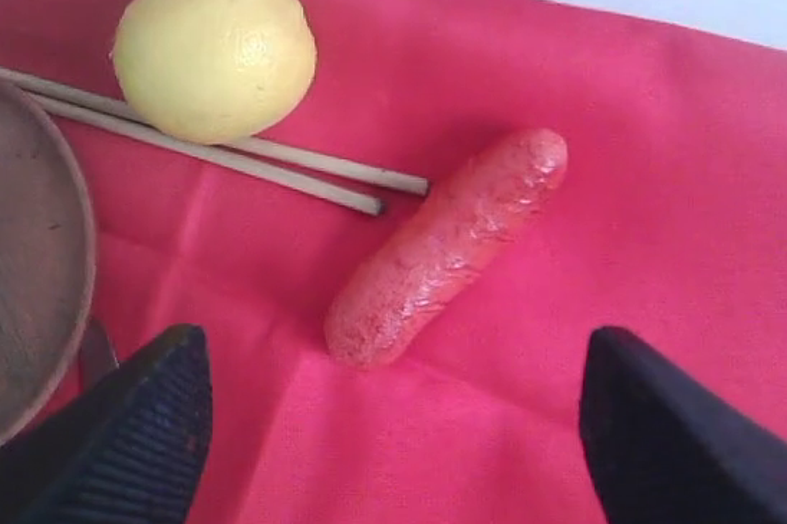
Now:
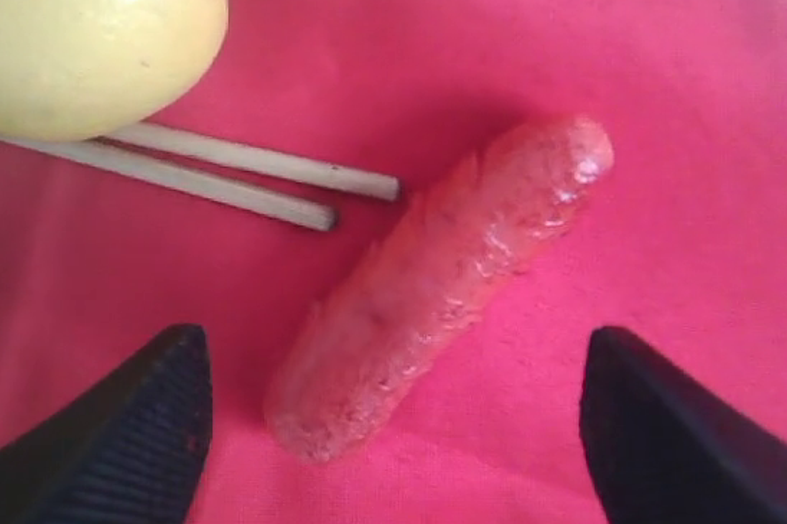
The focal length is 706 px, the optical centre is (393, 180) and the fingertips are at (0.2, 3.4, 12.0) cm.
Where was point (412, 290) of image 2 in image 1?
[424, 248]
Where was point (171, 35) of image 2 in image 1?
[279, 76]
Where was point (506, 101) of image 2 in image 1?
[500, 122]
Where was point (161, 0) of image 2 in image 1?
[273, 52]
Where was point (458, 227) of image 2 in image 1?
[456, 202]
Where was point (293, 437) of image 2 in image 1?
[340, 344]
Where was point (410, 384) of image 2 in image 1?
[425, 316]
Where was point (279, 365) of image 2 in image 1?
[335, 298]
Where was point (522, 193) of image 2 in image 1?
[499, 178]
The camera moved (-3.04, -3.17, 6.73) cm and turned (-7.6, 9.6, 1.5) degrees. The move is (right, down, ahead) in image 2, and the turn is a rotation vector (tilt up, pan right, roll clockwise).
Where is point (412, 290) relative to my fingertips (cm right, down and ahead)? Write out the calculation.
In image 1: (424, 248)
Lens distortion: small
Without the rotation = (424, 248) rotated by (7.6, -9.6, -1.5) degrees = (306, 155)
Parallax in y = 155 - 290 = -135 px
Pixels from centre = 155 - 180 = -25 px
Depth = (focal length * move down - pixels from centre * move ahead) / parallax = (706 * (-3.17) - (-25) * 6.73) / (-135) = (-2238.02 - (-168.25)) / (-135) = -2069.77 / (-135) = 15.3 cm
Right of the camera = (x - centre x) * depth / focal length = (412 - 393) * 15.3 / 706 = 0.4 cm
Down from the camera = (y - centre y) * depth / focal length = (290 - 180) * 15.3 / 706 = 2.4 cm
From the fingertips = (right, down, depth) - fingertips = (0.4, 2.4, 15.3) - (0.2, 3.4, 12.0) = (0.2, -1.0, 3.3) cm
Between the fingers? no
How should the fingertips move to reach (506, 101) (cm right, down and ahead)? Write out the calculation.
In image 1: (500, 122)
Lens distortion: small
Without the rotation = (500, 122) rotated by (7.6, -9.6, -1.5) degrees = (379, 26)
Parallax in x = 379 - 506 = -127 px
Pixels from centre = 379 - 393 = -14 px
Depth = (focal length * move right - pixels from centre * move ahead) / parallax = (706 * (-3.04) - (-14) * 6.73) / (-127) = (-2146.24 - (-94.22)) / (-127) = -2052.02 / (-127) = 16.2 cm
Right of the camera = (x - centre x) * depth / focal length = (506 - 393) * 16.2 / 706 = 2.6 cm
Down from the camera = (y - centre y) * depth / focal length = (101 - 180) * 16.2 / 706 = -1.8 cm
From the fingertips = (right, down, depth) - fingertips = (2.6, -1.8, 16.2) - (0.2, 3.4, 12.0) = (2.4, -5.2, 4.2) cm
Between the fingers? no
